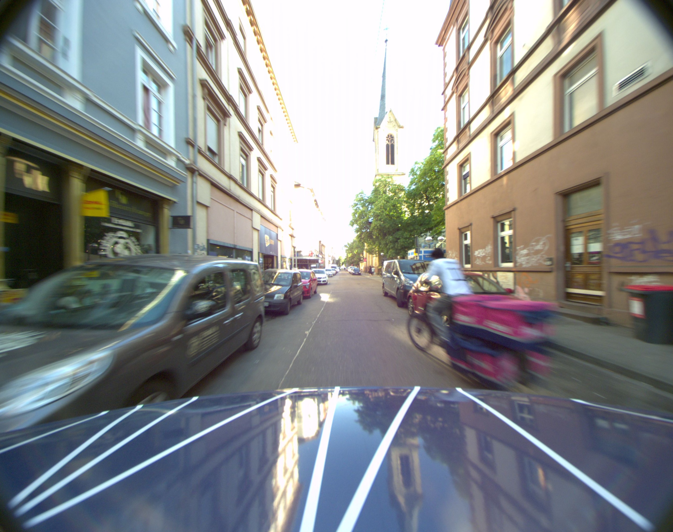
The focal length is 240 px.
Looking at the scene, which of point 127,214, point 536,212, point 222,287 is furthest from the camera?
point 536,212

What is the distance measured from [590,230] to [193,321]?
29.9 ft

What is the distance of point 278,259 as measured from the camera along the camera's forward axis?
19660 mm

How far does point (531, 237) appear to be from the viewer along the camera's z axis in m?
7.96

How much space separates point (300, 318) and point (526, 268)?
8043mm

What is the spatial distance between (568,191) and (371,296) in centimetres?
894

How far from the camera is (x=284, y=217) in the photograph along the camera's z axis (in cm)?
2215

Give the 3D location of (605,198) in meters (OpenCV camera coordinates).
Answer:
(6.41, -1.69, 5.66)

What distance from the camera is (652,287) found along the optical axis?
16.0ft

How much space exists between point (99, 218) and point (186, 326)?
14.2 ft

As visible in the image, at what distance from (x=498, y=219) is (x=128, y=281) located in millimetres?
11446

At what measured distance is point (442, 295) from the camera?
3.27 meters

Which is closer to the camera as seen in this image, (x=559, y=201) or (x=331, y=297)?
(x=559, y=201)

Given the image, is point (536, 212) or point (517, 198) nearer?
point (536, 212)

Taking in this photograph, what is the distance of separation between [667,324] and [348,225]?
25803 mm

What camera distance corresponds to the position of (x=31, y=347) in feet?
6.55

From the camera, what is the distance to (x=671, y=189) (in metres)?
4.56

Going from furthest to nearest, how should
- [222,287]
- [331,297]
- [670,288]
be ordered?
[331,297] → [670,288] → [222,287]

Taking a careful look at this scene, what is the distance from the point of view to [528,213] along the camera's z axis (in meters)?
8.05

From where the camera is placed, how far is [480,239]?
1090 centimetres

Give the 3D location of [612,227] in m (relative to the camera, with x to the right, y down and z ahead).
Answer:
(6.47, -0.97, 5.57)

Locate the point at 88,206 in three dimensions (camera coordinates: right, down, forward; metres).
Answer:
(-5.04, -1.25, 4.77)

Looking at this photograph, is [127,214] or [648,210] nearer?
[648,210]
